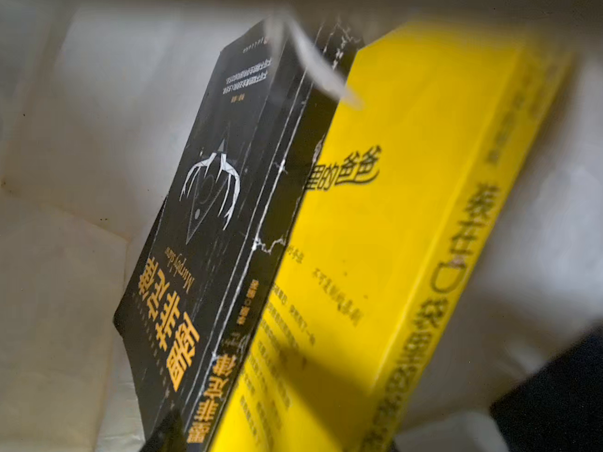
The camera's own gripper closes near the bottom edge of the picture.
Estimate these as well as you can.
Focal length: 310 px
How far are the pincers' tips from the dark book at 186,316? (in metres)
0.052 metres
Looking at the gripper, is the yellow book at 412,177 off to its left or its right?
right
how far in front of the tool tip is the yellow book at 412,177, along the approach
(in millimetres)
7 millimetres
